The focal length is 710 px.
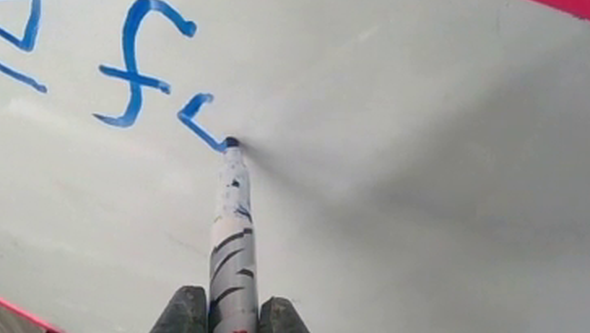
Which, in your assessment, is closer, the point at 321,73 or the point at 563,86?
the point at 563,86

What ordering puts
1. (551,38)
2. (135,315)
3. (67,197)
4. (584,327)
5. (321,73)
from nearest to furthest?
1. (551,38)
2. (321,73)
3. (584,327)
4. (67,197)
5. (135,315)

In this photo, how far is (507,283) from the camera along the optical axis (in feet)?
0.583

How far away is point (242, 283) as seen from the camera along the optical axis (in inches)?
5.15

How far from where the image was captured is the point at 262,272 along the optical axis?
226 millimetres

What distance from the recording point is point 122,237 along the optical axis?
256mm

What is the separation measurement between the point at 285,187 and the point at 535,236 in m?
0.065

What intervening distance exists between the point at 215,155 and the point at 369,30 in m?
0.068

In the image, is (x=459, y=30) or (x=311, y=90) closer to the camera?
(x=459, y=30)

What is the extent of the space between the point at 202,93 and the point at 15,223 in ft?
0.506

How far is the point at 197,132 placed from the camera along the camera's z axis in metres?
0.190

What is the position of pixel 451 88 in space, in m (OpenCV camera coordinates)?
(0.031, -0.015, 0.144)

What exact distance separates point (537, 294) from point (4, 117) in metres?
0.174

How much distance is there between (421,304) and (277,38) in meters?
0.091

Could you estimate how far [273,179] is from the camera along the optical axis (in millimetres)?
189

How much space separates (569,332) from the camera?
18.1 cm

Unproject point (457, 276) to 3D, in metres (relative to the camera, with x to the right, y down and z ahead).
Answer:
(0.042, 0.029, 0.185)

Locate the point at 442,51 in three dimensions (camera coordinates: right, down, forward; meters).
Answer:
(0.028, -0.022, 0.139)

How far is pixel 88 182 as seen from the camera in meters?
0.238

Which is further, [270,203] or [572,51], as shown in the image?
[270,203]

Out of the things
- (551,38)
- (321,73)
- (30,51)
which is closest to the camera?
(551,38)

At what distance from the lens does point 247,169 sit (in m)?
0.190
